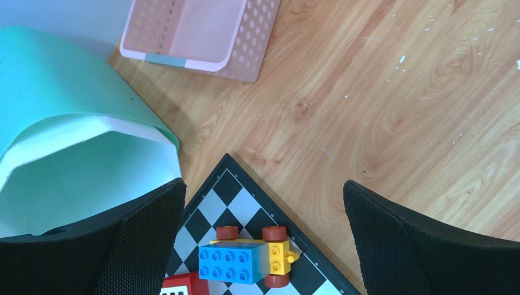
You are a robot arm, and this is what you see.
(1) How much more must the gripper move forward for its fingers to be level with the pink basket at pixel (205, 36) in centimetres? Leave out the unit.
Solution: 33.2
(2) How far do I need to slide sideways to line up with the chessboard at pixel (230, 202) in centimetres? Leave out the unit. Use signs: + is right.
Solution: -4.6
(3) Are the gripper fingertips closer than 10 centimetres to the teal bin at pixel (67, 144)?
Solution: No
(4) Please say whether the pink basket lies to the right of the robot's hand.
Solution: No
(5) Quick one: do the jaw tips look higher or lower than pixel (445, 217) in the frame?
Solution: Higher
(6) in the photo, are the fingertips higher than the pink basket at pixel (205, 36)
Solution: No
